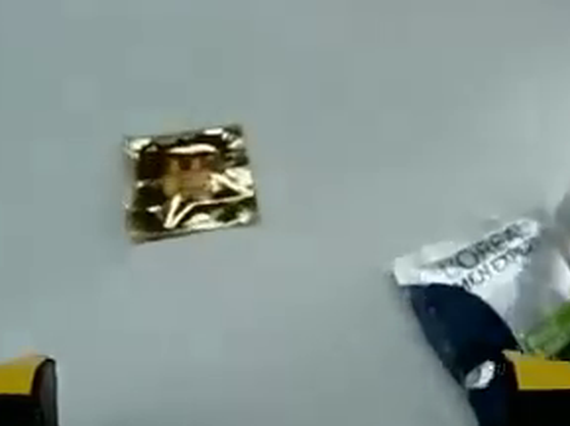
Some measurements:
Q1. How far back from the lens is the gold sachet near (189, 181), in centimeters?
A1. About 20.4 cm.

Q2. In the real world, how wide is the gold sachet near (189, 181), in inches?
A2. About 2.4 in.

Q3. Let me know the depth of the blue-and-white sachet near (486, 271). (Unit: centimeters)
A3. About 17.8 cm.

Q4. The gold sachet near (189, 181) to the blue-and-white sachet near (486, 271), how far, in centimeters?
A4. About 15.3 cm.

